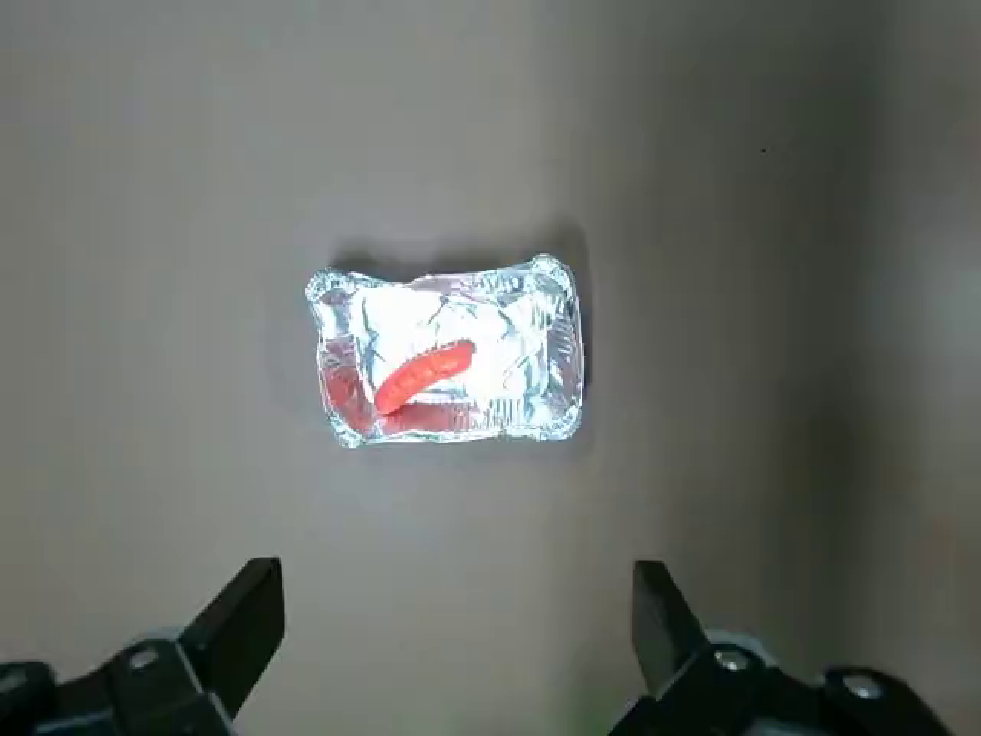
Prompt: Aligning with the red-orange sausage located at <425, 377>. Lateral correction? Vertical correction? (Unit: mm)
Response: 59 mm left; 1 mm up

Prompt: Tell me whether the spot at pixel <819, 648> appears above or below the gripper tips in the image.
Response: below

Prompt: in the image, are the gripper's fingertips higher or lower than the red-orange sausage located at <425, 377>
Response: lower

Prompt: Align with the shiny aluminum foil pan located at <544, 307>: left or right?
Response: right

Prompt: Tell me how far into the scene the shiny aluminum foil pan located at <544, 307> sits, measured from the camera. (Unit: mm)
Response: 514 mm

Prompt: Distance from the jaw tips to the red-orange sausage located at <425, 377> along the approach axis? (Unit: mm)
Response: 378 mm

